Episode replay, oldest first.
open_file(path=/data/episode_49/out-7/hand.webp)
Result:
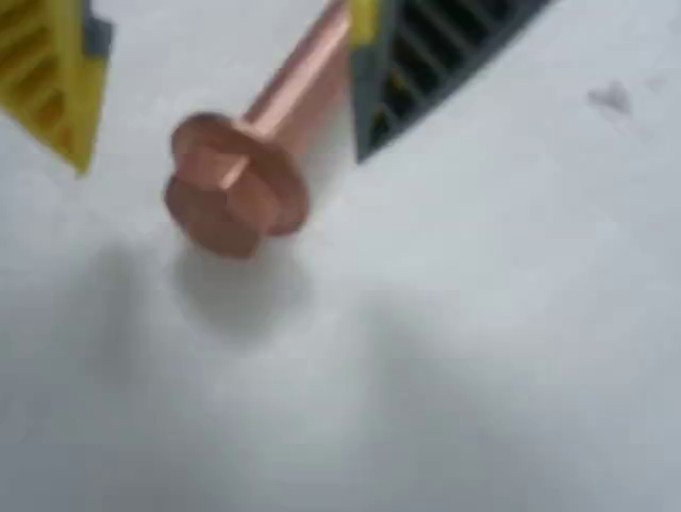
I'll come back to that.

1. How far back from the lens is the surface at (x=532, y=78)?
Roughly 13.5 cm.
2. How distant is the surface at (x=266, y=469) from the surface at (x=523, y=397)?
11.0 cm
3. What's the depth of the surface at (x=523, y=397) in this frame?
It's 16.6 cm away.
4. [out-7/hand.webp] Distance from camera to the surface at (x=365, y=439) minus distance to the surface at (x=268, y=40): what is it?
3.9 cm behind.
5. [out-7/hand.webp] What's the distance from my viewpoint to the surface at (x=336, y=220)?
That's 16.1 cm.
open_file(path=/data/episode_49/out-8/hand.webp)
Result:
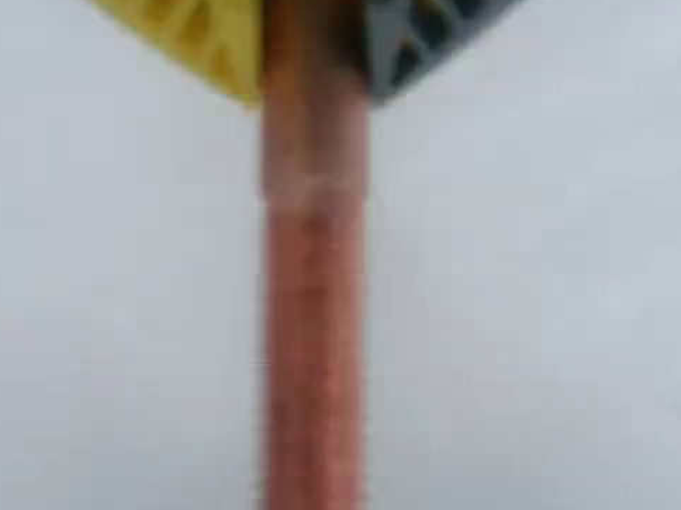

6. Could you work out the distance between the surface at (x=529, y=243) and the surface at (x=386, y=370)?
Around 5.6 cm, point to point.
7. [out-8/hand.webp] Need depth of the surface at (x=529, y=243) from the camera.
Estimated at 17.9 cm.
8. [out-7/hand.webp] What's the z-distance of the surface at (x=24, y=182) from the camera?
I'd estimate 18.1 cm.
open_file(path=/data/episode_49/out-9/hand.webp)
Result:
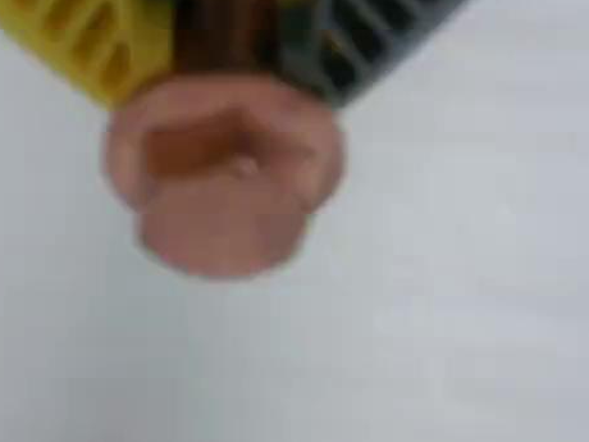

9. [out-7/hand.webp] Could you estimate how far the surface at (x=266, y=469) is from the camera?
Roughly 20.4 cm.
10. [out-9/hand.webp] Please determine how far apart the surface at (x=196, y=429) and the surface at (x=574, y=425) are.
That's roughly 17.7 cm.
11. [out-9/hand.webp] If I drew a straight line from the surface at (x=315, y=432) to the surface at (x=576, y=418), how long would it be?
Looks like 12.4 cm.
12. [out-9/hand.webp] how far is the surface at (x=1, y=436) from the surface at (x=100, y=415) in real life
My estimate is 4.5 cm.
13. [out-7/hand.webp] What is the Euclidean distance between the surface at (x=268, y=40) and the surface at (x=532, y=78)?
Estimated: 7.9 cm.
